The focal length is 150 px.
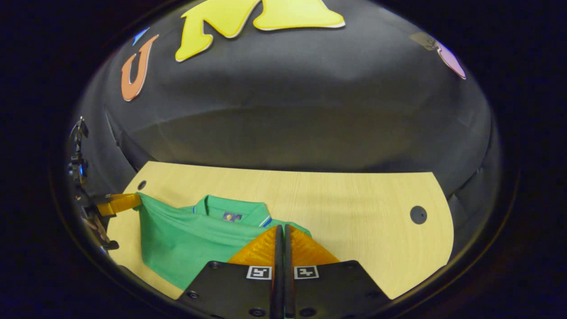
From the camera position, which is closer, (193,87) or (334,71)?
(334,71)

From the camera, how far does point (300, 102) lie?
23.8cm

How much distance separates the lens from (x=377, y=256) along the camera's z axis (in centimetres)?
15.5

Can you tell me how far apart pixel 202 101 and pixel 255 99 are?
12.5 centimetres

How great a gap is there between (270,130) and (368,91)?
209 millimetres

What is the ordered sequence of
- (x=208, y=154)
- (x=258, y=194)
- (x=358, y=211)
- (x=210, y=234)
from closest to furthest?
(x=210, y=234) < (x=358, y=211) < (x=258, y=194) < (x=208, y=154)

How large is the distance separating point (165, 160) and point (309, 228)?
572mm

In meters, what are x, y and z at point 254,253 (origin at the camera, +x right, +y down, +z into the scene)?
(-0.020, 0.076, 0.082)

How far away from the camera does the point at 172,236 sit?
0.669ft

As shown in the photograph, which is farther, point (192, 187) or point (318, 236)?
point (192, 187)

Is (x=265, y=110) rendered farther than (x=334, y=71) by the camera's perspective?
Yes

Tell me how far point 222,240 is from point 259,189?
0.155m

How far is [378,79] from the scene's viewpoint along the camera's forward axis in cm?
17.1

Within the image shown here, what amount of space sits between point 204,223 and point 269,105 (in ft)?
0.923

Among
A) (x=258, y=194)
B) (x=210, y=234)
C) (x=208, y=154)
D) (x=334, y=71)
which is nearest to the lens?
(x=334, y=71)

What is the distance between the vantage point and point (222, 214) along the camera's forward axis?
26.5cm

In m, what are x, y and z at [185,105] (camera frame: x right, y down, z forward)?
(-0.231, -0.148, 0.267)

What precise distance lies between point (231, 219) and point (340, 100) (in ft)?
1.063

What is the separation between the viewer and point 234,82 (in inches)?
8.80

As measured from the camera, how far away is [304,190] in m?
0.308

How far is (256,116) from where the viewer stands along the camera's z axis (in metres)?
0.272

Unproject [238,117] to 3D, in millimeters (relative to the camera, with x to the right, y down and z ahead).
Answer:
(-91, -97, 278)

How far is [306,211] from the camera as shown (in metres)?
0.265
